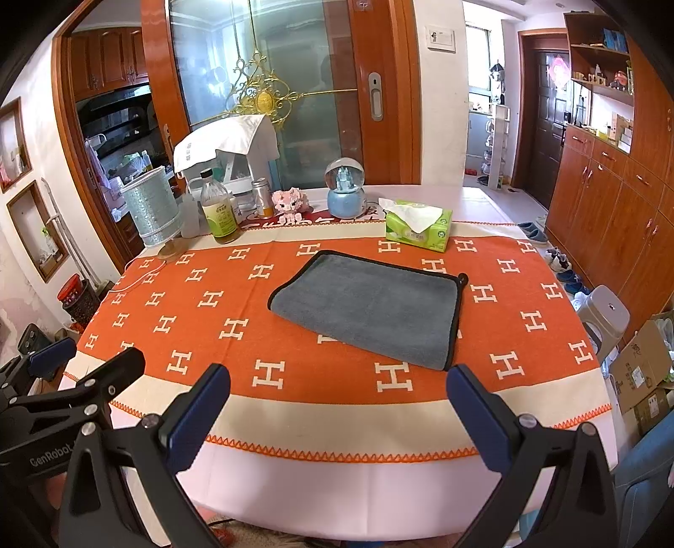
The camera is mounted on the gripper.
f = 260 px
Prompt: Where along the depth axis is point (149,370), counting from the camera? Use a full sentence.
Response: Judging by eye, point (149,370) is 36.0 centimeters from the camera.

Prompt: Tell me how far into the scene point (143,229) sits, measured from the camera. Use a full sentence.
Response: The image puts point (143,229) at a depth of 51.4 centimeters.

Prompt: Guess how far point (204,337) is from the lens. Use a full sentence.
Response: From the lens, point (204,337) is about 40.7 centimeters away.

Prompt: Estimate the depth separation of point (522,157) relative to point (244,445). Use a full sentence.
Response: The distance from the camera to point (522,157) exceeds that to point (244,445) by 196.4 centimeters.

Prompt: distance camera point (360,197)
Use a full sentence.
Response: The range from the camera to point (360,197) is 61.4 centimeters.

